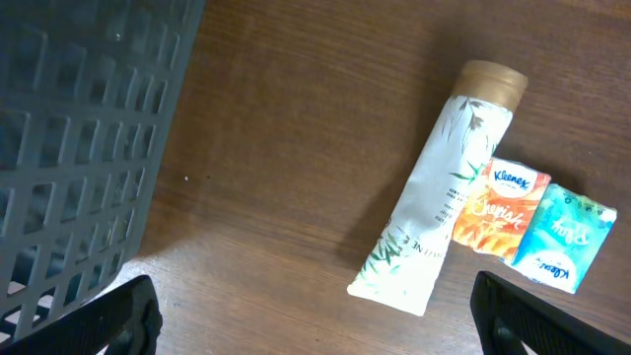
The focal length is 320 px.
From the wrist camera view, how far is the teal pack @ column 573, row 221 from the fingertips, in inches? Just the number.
9.8
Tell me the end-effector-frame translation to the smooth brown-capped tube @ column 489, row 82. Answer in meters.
right by 0.127; up by 0.033; forward by 0.168
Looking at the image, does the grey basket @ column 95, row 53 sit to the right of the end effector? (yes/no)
no
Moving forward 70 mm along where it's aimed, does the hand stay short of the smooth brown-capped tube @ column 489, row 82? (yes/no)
yes
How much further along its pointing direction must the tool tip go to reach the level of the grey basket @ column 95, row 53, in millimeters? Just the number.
114
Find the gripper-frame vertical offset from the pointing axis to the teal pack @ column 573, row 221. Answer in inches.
down by 2.6
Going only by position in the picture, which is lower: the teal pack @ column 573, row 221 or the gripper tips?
the gripper tips
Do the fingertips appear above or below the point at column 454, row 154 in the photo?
below
